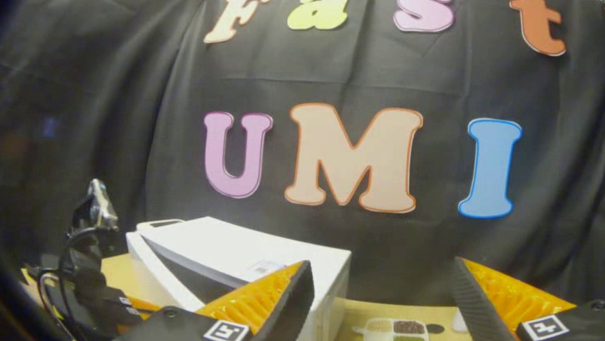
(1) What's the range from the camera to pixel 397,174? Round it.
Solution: Pixel 397,174 sits about 0.66 m away.
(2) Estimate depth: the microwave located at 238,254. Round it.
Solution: 0.51 m, roughly.
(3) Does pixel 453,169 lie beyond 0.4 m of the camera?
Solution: yes
